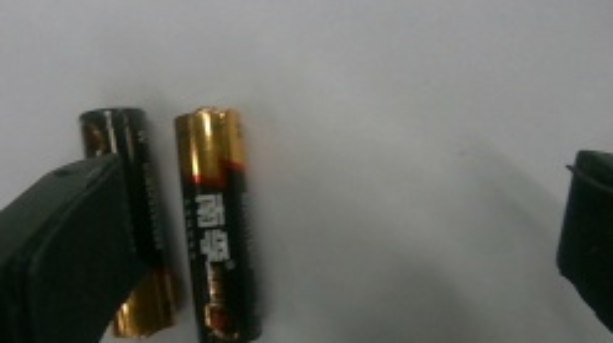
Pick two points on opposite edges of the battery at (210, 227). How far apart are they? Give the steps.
Actual size ≈ 1.4 cm
Edges: (185, 230), (249, 224)
Size in pixels = √((249 - 185)² + (230 - 224)²) = 64 px
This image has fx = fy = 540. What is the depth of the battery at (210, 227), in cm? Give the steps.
Distance from the camera = focal length × actual size / size in pixels = 540 × 1.4 / 64 = 11.8 cm
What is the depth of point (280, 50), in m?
0.122
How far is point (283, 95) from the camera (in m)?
0.123
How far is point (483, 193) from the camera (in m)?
0.117
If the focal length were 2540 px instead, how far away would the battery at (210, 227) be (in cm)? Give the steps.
Distance from the camera = focal length × actual size / size in pixels = 2540 × 1.4 / 64 = 55.6 cm
